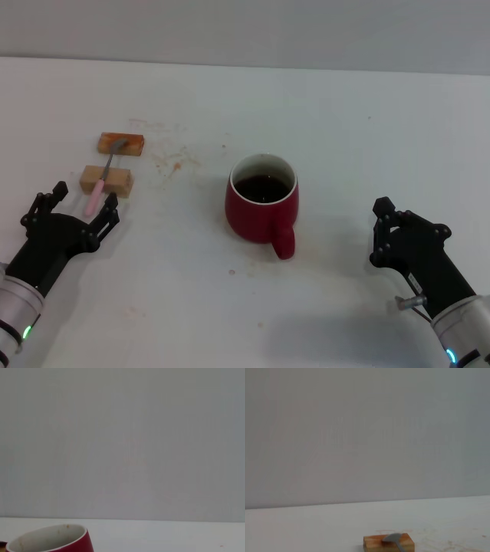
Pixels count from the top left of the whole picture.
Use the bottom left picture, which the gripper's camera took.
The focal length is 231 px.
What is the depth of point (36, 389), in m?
0.555
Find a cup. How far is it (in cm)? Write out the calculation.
Location: (50, 540)
Endpoints: (16, 538), (90, 538)
Size in the image = 90 − 16 = 74 px
Actual size ≈ 7.9 cm
Distance = focal length × actual size ÷ size in the image = 231 × 7.9 ÷ 74 = 24.7 cm
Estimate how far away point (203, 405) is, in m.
0.450
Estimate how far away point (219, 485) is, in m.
0.468
